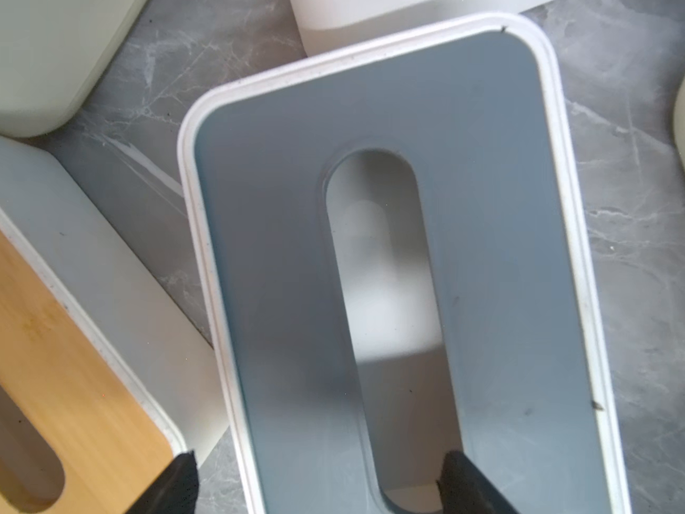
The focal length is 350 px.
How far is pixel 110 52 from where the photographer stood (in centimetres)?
17.2

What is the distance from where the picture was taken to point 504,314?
0.119 m

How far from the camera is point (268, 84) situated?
121mm

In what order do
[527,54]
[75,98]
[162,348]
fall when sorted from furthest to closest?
[75,98], [162,348], [527,54]

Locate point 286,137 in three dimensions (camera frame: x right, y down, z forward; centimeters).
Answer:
(-2.0, -3.8, 12.2)

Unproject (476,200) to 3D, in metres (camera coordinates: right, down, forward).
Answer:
(0.043, -0.017, 0.119)

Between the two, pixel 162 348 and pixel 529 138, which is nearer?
pixel 529 138

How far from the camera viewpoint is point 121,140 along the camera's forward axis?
181mm

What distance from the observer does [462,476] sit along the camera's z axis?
8.9 centimetres

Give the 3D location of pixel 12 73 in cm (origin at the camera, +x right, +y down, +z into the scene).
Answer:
(-13.5, -7.0, 13.9)

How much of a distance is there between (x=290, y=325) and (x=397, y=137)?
0.070 m

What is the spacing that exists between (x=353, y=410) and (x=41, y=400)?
118mm

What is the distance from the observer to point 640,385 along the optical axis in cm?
17.3

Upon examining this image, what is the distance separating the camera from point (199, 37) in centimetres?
17.9

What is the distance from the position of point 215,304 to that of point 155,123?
112 mm

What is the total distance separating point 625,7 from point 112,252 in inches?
10.31

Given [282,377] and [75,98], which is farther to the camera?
[75,98]

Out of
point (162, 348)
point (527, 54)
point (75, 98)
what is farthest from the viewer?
point (75, 98)

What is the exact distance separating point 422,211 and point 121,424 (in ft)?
0.428

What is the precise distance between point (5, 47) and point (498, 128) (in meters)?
0.183

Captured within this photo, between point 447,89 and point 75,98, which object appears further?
point 75,98

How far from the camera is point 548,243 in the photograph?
11.8 centimetres

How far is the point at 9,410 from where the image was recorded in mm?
135
